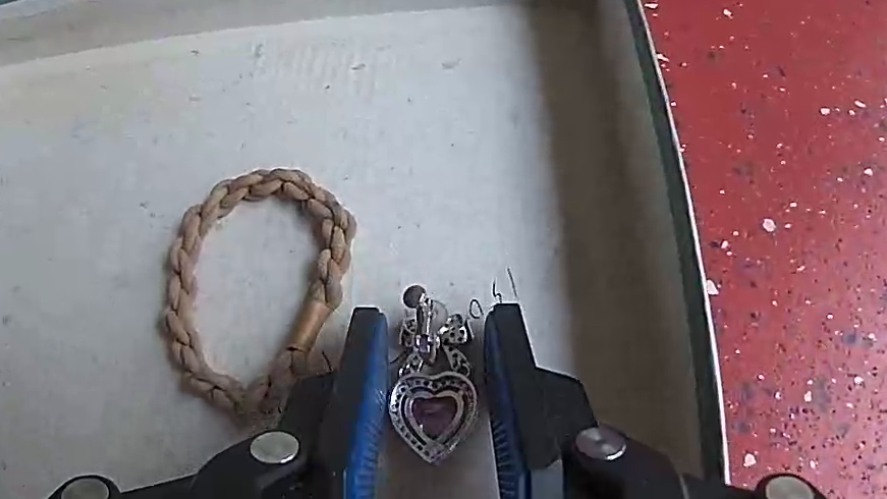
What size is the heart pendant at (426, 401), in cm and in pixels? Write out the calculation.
Real span ~ 1.8 cm
Endpoints: (398, 376), (464, 435)
Span in the image = sqrt((464 - 398)**2 + (435 - 376)**2) = 89 px
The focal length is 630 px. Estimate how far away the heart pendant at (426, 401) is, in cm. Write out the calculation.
Distance from the camera = focal length * real span / span in the image = 630 * 1.8 / 89 = 12.7 cm
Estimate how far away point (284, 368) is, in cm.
13.0
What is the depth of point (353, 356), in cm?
9.7
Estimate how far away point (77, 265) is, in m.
0.15
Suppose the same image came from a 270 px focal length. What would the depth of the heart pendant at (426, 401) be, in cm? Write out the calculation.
Distance from the camera = focal length * real span / span in the image = 270 * 1.8 / 89 = 5.5 cm
